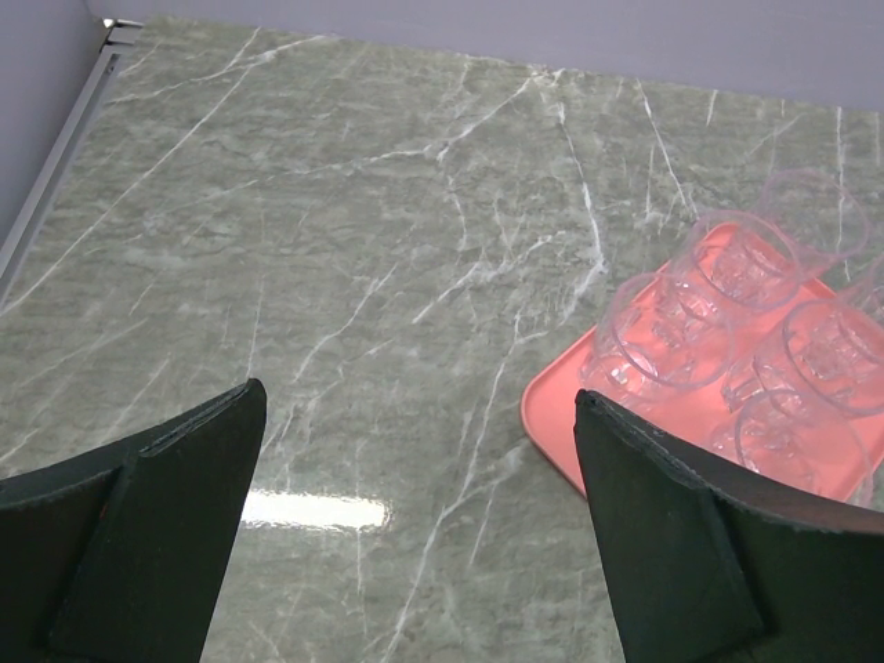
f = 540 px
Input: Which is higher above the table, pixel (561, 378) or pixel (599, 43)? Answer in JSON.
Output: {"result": "pixel (599, 43)"}
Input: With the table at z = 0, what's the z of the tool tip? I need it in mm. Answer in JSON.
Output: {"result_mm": 241}
